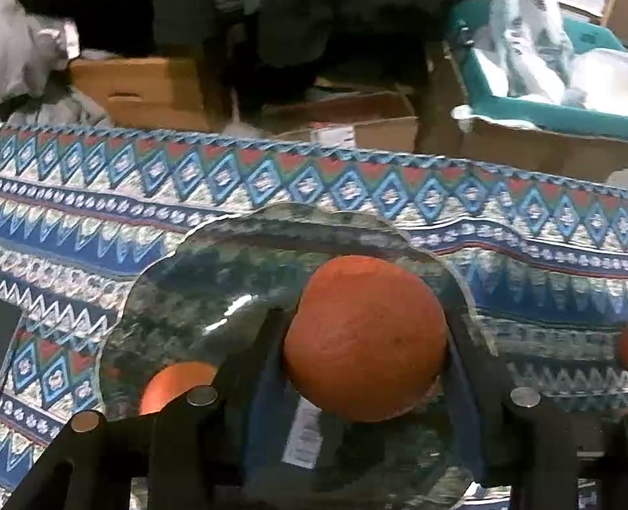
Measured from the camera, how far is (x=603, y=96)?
454 millimetres

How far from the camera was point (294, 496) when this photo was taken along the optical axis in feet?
0.731

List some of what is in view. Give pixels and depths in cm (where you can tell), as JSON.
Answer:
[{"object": "dark glass plate", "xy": [205, 291]}, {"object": "patterned blue tablecloth", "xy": [112, 192], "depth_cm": 34.0}, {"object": "teal bin", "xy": [562, 114], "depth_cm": 43.4}, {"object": "small orange", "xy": [172, 387]}]

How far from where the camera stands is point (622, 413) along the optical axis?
0.236 metres

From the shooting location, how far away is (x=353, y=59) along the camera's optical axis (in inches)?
30.59

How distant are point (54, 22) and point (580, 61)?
1.012 m

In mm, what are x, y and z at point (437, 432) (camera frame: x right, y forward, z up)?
(75, 233, -115)

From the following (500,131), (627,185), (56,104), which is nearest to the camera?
(500,131)

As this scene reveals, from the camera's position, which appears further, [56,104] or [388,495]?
[56,104]

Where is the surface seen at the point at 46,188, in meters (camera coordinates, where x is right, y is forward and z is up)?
(-0.277, 0.348, 0.060)

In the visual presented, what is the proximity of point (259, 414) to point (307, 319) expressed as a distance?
0.027 m

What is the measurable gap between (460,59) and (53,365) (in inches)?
23.63

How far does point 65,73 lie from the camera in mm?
706

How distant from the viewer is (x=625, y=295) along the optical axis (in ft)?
0.941

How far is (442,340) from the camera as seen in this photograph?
97mm

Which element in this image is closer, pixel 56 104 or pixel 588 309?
pixel 588 309

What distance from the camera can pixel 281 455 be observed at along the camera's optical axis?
241 mm

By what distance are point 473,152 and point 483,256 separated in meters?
0.298
